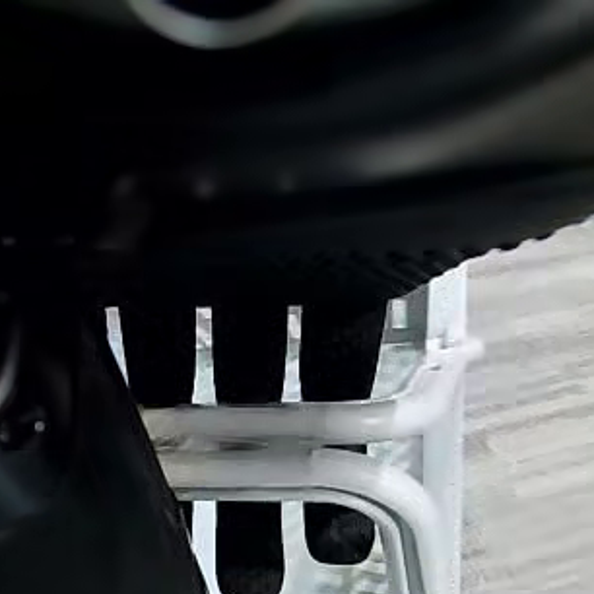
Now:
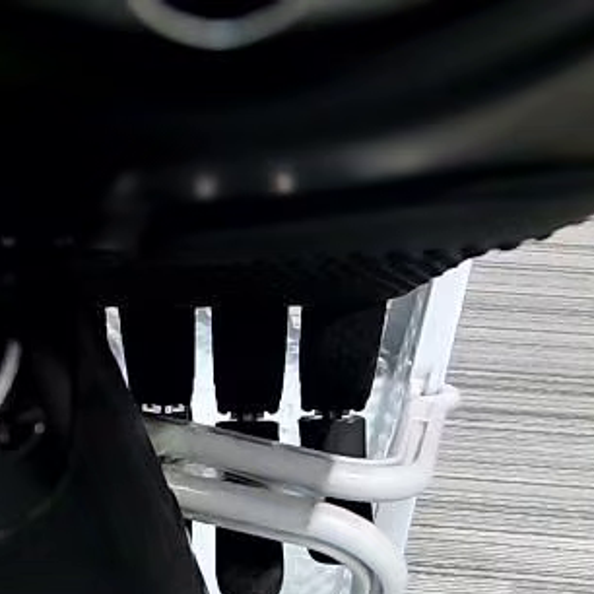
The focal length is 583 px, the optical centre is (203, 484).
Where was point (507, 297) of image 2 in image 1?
hidden
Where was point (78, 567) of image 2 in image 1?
on the gripper
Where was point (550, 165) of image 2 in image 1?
on the gripper
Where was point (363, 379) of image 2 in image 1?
on the gripper
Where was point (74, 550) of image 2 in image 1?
on the gripper
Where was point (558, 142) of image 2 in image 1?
on the gripper
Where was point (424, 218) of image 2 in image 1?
on the gripper
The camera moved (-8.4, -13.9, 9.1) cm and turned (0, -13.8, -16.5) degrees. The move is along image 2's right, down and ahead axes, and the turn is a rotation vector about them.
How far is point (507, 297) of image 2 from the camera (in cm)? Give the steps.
Match in image 1: hidden, so can't triangulate
Depth by eye ≈ 87.2 cm
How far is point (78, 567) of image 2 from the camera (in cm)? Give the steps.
Match in image 1: it moves with the camera, so can't triangulate
Depth by eye ≈ 6.5 cm
